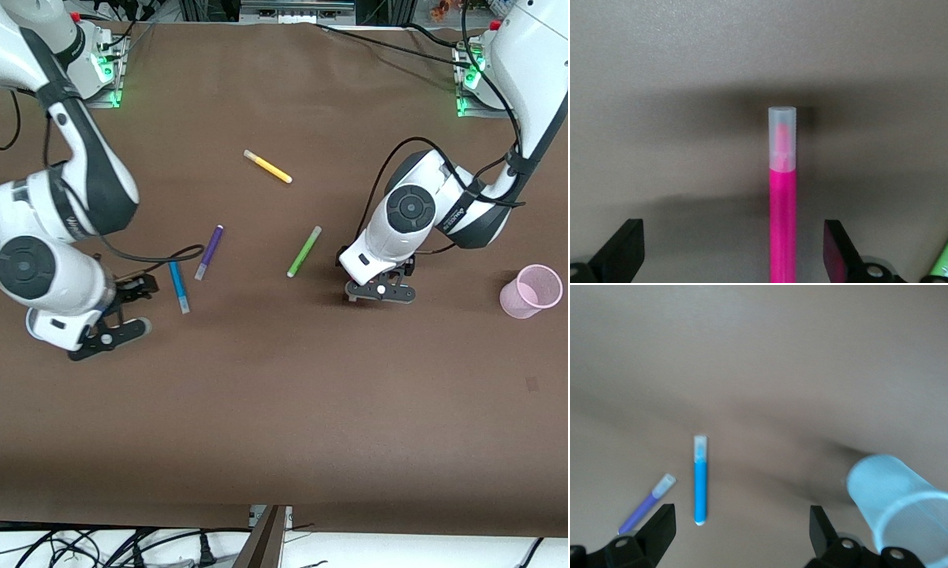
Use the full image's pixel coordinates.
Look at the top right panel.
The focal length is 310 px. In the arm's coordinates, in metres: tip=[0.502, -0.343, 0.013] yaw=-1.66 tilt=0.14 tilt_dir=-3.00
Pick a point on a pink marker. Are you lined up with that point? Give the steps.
Pink marker: pixel (781, 218)
Where the gripper would land: (735, 207)
Offset right in the picture ~ 0.026 m
Offset up in the picture ~ -0.002 m
Picture right, in the arm's axes = (cos(yaw), sin(yaw)) = (cos(-1.66), sin(-1.66)) = (-0.089, -0.996)
Picture up, in the arm's axes = (-sin(yaw), cos(yaw)) = (0.996, -0.089)
Move = offset right * picture right + offset up * picture up = 0.026 * (-0.089, -0.996) + (-0.002) * (0.996, -0.089) = (-0.004, -0.026) m
Target = tip + move = (0.502, -0.343) + (-0.004, -0.026) = (0.498, -0.369) m
Distance to move = sqrt((-0.004)**2 + (-0.026)**2) = 0.026 m
Lined up (within 0.02 m)? 0.026 >= 0.02, so no
